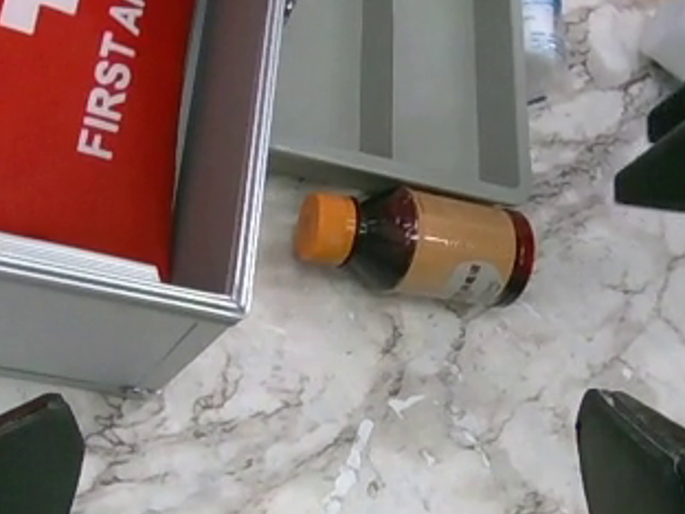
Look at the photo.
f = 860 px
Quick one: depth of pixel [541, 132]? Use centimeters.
45.9cm
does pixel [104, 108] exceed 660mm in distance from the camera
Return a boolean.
false
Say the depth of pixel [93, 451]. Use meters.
0.315m
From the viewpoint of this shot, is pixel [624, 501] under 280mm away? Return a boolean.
true
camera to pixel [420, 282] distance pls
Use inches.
14.2in
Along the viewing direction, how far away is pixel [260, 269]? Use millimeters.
366mm
